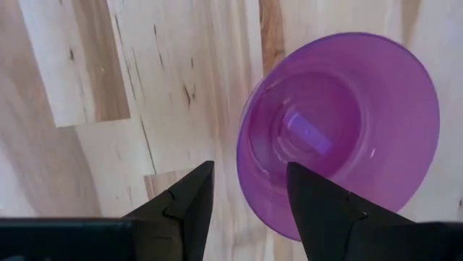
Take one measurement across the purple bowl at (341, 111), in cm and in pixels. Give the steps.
Actual size ~ 13.3 cm
Edge pixels: (237, 160), (437, 102)
Size in pixels = sqrt((437 - 237)**2 + (160 - 102)**2) = 208 px
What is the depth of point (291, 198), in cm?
9.6
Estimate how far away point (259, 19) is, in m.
0.15
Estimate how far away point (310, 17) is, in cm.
16.0
